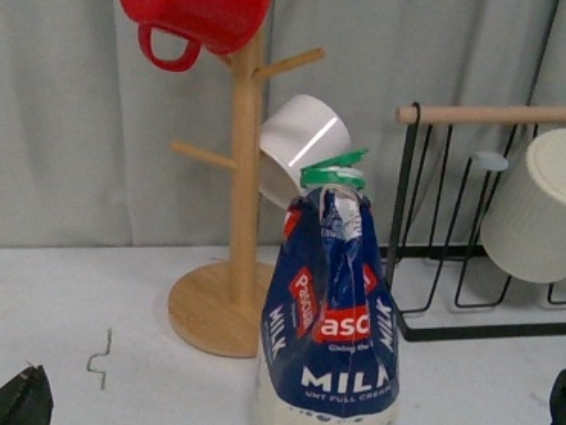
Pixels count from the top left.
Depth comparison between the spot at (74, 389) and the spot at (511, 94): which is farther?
spot at (511, 94)
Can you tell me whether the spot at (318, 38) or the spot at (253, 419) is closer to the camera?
spot at (253, 419)
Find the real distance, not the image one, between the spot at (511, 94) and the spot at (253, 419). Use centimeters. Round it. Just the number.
36
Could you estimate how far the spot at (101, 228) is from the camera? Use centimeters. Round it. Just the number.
58
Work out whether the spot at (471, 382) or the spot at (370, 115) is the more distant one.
spot at (370, 115)
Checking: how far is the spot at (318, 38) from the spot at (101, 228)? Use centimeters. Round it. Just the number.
27
